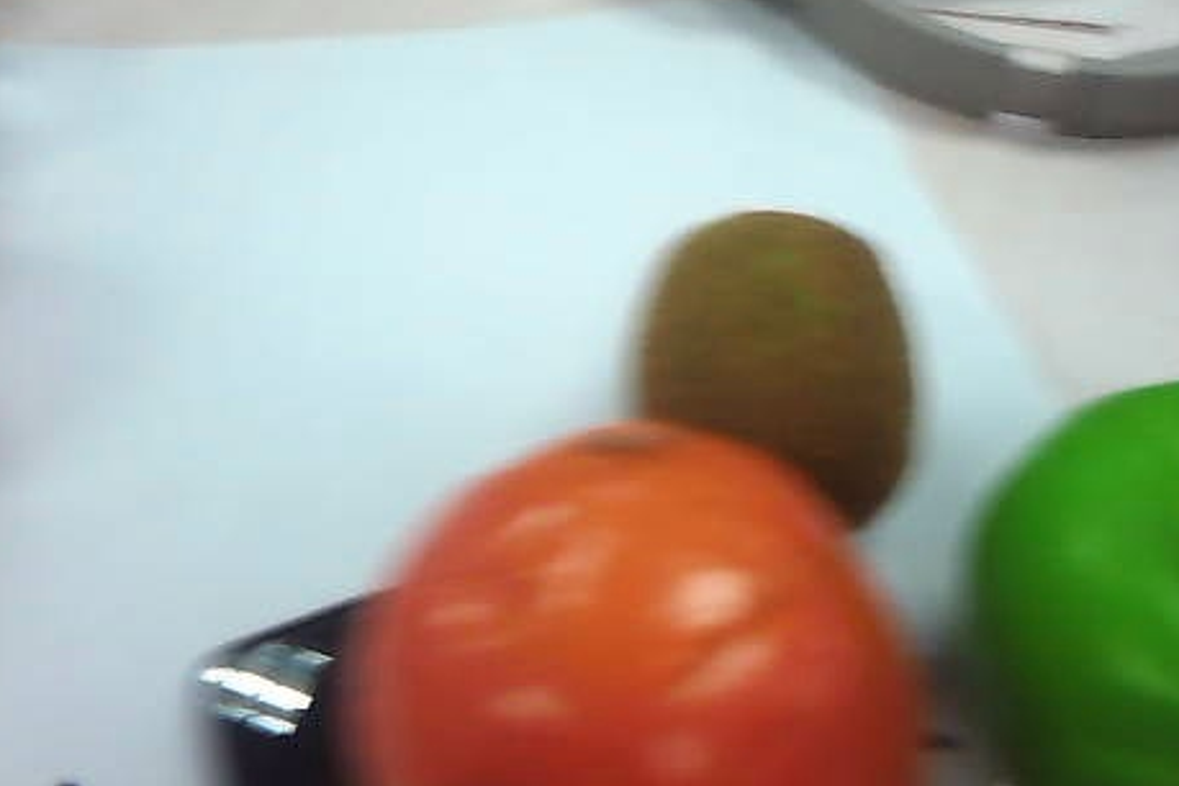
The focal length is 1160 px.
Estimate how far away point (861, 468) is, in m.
0.210
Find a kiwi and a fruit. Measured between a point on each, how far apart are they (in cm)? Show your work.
Kiwi: at (774, 348), depth ~ 20.7 cm
Fruit: at (625, 723), depth ~ 13.0 cm
Offset across the image ~ 4.8 cm
Depth offset = 20.7 - 13.0 = 7.7 cm
Total distance = sqrt(offset across the image**2 + depth offset**2) = sqrt(4.8**2 + 7.7**2) = 9.1 cm
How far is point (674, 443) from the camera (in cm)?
16.1
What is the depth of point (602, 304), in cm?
28.6
